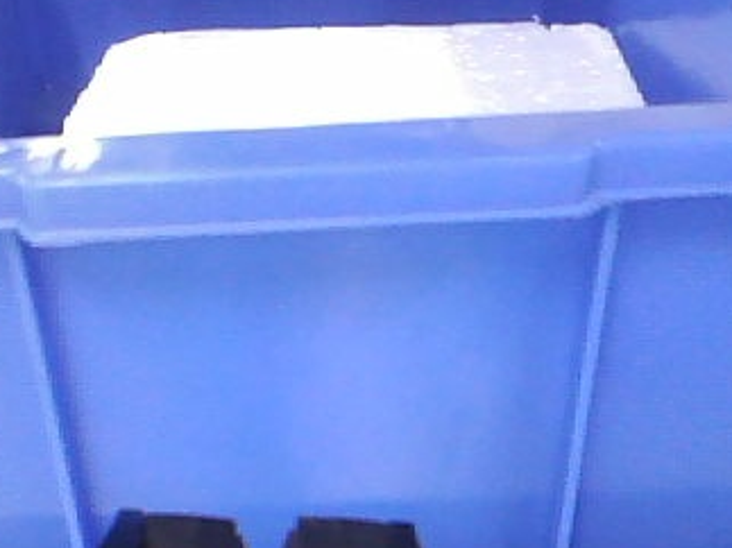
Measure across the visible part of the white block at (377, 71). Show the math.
Physical size ≈ 24.9 cm
Edge pixels: (84, 89), (623, 57)
Size in the image = sqrt((623 - 84)^2 + (89 - 57)^2) = 540 px
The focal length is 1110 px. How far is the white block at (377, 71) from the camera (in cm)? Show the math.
Depth = focal length * physical size / size in the image = 1110 * 24.9 / 540 = 51.2 cm
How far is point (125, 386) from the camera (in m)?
0.287
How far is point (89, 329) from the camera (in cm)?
27.7
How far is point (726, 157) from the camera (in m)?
0.236
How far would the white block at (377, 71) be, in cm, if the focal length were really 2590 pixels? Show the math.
Depth = focal length * physical size / size in the image = 2590 * 24.9 / 540 = 119.4 cm
